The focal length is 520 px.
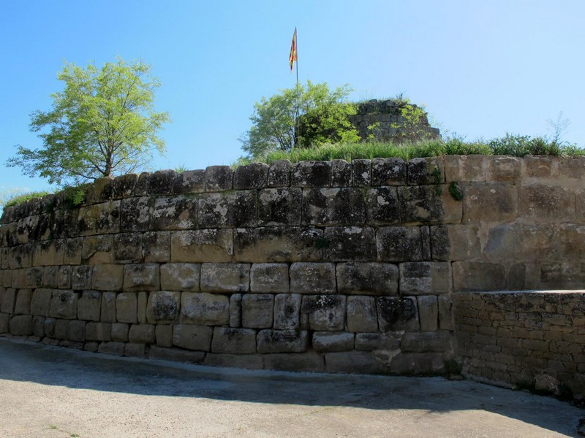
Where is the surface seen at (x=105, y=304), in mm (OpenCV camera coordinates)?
(-3226, 1484, 8969)

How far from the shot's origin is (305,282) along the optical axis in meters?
7.71

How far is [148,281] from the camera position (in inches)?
334

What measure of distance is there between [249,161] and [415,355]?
436 centimetres

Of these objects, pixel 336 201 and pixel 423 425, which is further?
pixel 336 201

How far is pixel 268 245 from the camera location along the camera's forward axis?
7914 millimetres

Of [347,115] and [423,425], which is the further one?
[347,115]

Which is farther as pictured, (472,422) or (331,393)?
(331,393)

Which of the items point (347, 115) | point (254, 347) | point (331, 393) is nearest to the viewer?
point (331, 393)

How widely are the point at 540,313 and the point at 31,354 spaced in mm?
7967

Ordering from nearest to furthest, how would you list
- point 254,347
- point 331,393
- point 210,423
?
1. point 210,423
2. point 331,393
3. point 254,347

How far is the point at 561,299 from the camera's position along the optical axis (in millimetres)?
6156

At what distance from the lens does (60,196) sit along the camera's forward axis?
10141 millimetres

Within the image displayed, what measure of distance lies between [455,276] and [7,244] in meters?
9.65

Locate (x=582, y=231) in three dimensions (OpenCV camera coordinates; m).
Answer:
(4.23, 0.19, 7.58)

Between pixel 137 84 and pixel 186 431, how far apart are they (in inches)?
340

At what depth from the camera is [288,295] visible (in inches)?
306

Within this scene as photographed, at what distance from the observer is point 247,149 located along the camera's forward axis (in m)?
18.8

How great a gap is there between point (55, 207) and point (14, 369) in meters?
3.66

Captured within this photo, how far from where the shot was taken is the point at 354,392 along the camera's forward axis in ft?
21.3

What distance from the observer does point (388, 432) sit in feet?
16.6

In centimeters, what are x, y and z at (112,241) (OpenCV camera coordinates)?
(-311, 40, 899)

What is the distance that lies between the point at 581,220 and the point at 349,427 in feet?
16.0
